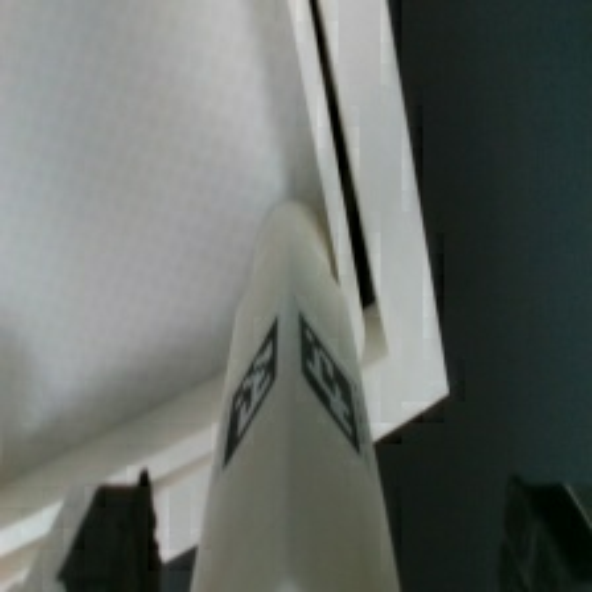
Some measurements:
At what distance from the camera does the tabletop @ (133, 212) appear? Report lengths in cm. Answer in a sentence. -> The distance between the lens and the tabletop @ (133, 212) is 18.2 cm.
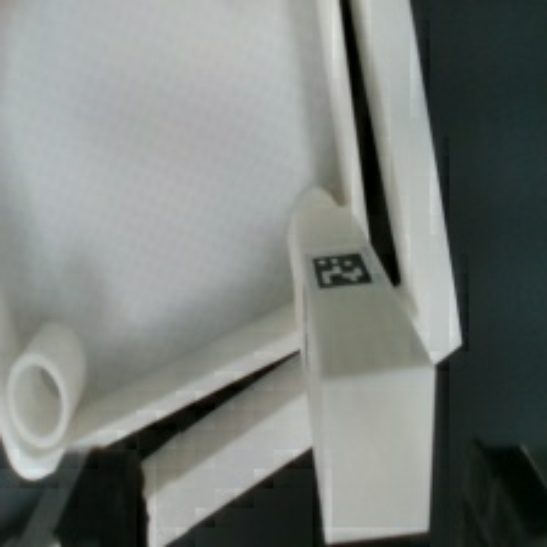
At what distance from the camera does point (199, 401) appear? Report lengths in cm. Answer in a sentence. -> The distance between the lens and point (199, 401) is 24.5 cm.
